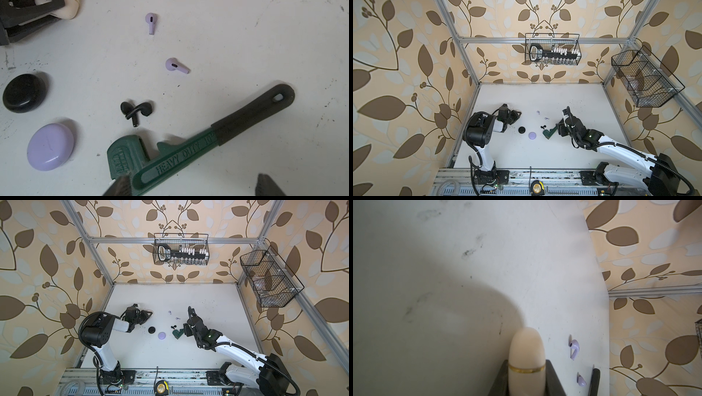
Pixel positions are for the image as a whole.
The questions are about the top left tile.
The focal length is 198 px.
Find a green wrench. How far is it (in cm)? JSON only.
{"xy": [178, 156], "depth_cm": 21.4}
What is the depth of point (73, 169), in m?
0.23
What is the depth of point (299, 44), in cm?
26.9
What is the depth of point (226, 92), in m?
0.25
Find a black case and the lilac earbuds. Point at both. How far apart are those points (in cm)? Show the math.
Black case: pixel (24, 92), depth ≈ 25.2 cm
Lilac earbuds: pixel (150, 21), depth ≈ 28.9 cm
Offset in the image plane ≈ 18.1 cm
Depth offset = 28.9 - 25.2 = 3.7 cm
Straight-line distance = √(offset in the image plane² + depth offset²) = √(18.1² + 3.7²) = 18.5 cm
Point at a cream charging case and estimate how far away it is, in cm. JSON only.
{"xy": [70, 5], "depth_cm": 30.4}
